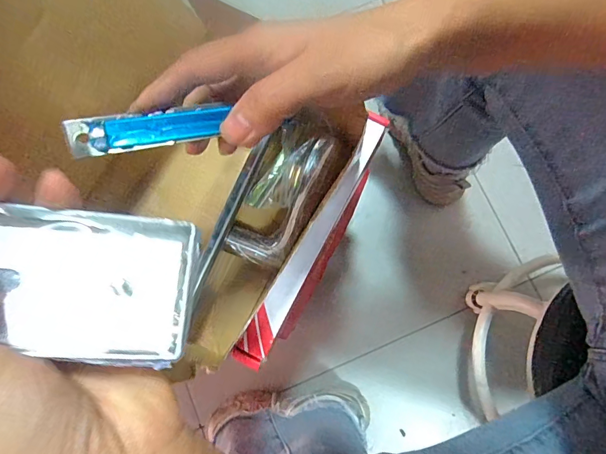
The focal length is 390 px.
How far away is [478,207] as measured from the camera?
67.6 centimetres

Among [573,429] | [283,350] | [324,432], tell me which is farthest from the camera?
[283,350]

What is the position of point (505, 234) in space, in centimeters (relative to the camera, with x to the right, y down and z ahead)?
(34.5, 1.3, 67.1)

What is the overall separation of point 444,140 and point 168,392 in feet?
1.62

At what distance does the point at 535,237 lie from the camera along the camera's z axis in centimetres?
65.7

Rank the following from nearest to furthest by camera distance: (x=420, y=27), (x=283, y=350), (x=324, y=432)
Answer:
1. (x=420, y=27)
2. (x=324, y=432)
3. (x=283, y=350)

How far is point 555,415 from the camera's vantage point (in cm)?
33.3

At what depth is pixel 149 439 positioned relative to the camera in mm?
121

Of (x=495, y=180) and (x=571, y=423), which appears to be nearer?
(x=571, y=423)

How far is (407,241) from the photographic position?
0.69 metres

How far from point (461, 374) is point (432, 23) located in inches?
24.13

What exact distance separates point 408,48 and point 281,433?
0.41m

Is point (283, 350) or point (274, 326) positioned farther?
point (283, 350)

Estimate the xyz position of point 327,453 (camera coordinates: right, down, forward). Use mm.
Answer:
(20, 184, 318)

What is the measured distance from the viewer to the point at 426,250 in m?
0.69

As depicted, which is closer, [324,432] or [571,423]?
[571,423]

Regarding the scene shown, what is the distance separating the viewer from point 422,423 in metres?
0.63

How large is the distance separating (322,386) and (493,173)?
448 millimetres

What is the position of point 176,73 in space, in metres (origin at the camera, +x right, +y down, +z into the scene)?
(-0.062, -0.076, 0.193)

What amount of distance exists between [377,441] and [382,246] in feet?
1.02

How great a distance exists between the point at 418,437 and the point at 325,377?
0.17m

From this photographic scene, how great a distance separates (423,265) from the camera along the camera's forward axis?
68.6 centimetres

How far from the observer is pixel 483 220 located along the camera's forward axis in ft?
2.22
